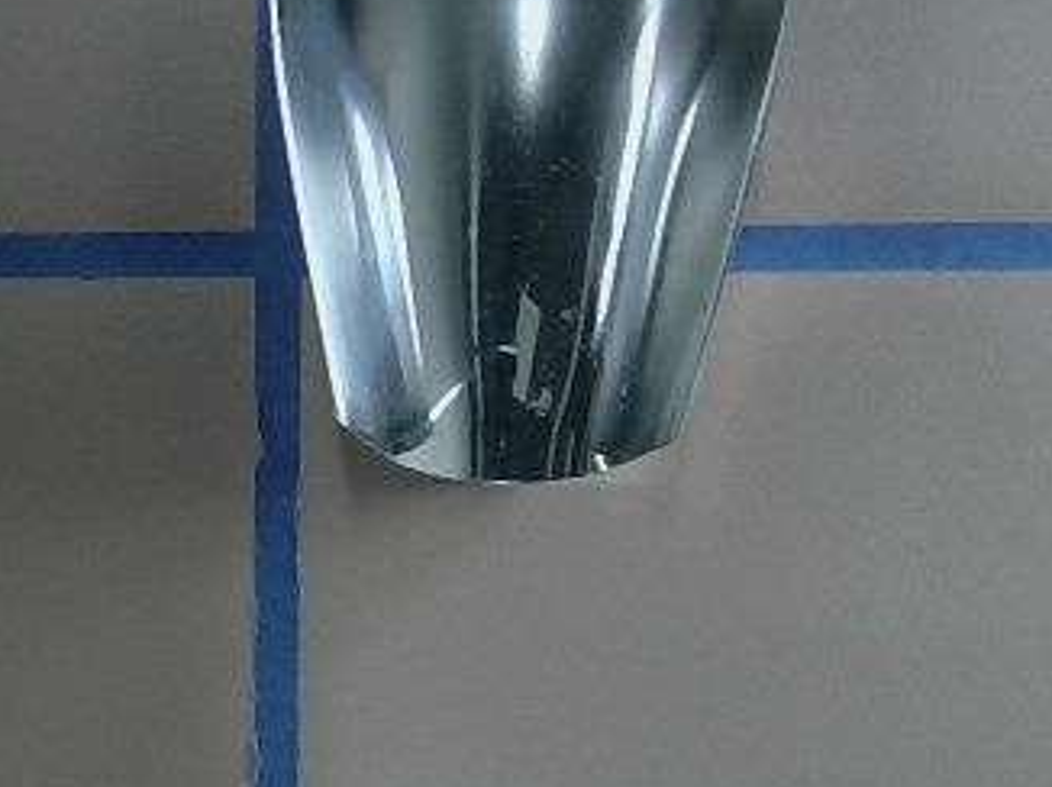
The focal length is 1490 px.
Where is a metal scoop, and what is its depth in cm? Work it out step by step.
Pixel: (537, 124)
Edges: (269, 61), (776, 61)
Apparent size = 776 - 269 = 507 px
Physical size: about 9.6 cm
Depth = focal length * physical size / apparent size = 1490 * 9.6 / 507 = 28.2 cm
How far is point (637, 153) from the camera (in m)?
0.291
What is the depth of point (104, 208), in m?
0.328
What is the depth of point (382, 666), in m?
0.324
